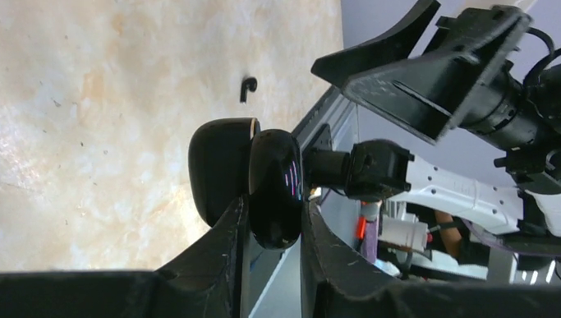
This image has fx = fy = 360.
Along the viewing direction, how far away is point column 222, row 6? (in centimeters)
Its depth is about 34.6 cm.
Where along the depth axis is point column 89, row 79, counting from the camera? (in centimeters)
It's roughly 22.8 cm from the lens.
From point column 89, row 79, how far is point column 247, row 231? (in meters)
approx 0.171 m
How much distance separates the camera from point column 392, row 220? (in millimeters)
Around 1151 mm.
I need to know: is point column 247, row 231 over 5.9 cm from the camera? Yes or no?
Yes
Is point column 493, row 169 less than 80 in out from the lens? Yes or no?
Yes
